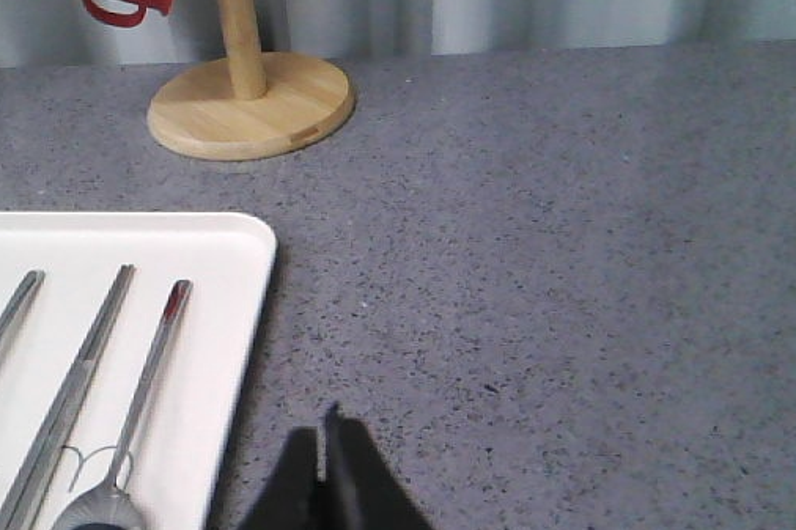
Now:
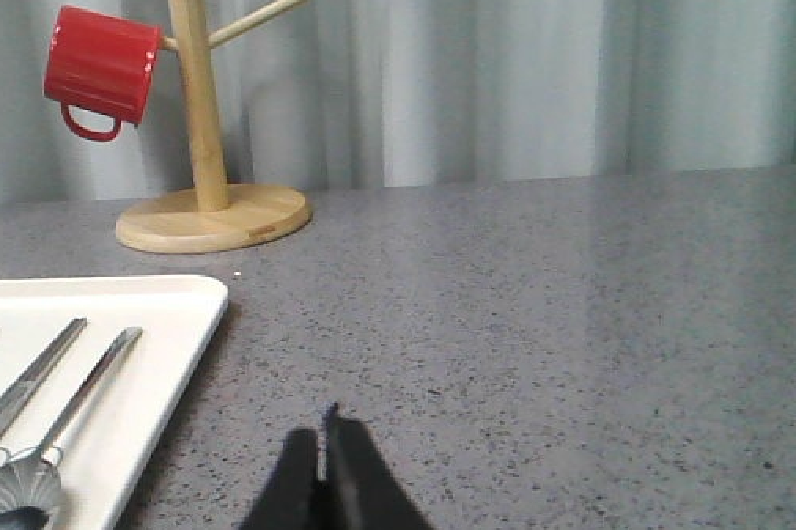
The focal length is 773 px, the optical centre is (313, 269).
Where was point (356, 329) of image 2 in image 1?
[409, 290]
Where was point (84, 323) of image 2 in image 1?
[132, 271]
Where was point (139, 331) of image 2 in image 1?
[189, 286]
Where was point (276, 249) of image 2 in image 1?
[319, 156]
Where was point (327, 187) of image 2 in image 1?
[370, 54]
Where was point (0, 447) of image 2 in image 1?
[71, 446]
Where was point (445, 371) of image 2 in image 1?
[502, 358]
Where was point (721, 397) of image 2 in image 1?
[781, 410]
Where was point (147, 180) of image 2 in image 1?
[174, 43]
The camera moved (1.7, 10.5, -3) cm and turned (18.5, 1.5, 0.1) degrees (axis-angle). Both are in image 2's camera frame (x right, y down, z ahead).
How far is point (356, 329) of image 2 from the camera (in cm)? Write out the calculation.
Same point in image 1: (409, 290)
Lens distortion: small
Without the rotation = (409, 290) rotated by (-18.5, -1.5, -0.1) degrees = (394, 551)
Disparity in y = 551 − 329 = 222 px
Pixels from centre = 551 − 269 = 282 px
Depth = (focal length × move down − pixels from centre × move ahead) ÷ disparity = (773 × 10.5 − 282 × (-3)) ÷ 222 = (8116.5 − (-846)) ÷ 222 = 8962.5 ÷ 222 = 40.4 cm
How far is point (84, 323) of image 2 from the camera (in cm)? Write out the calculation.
Same point in image 1: (132, 271)
Lens distortion: small
Without the rotation = (132, 271) rotated by (-18.5, -1.5, -0.1) degrees = (100, 531)
Disparity in y = 531 − 323 = 208 px
Pixels from centre = 531 − 269 = 262 px
Depth = (focal length × move down − pixels from centre × move ahead) ÷ disparity = (773 × 10.5 − 262 × (-3)) ÷ 208 = (8116.5 − (-786)) ÷ 208 = 8902.5 ÷ 208 = 42.8 cm
